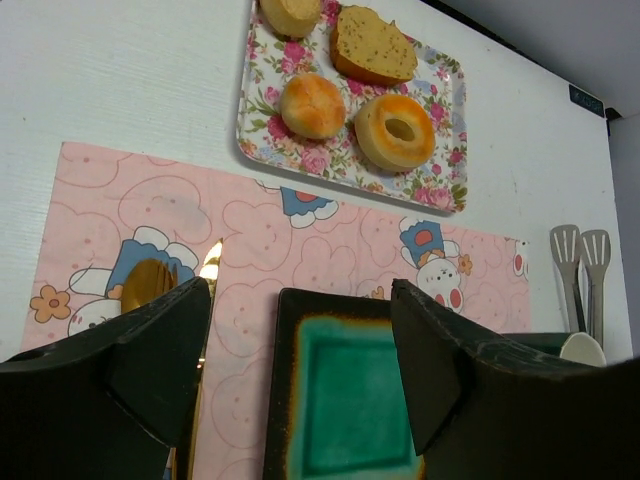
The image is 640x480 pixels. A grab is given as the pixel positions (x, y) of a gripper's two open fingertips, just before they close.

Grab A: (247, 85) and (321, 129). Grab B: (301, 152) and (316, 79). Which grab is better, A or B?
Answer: B

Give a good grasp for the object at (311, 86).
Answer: [[275, 80], [336, 147]]

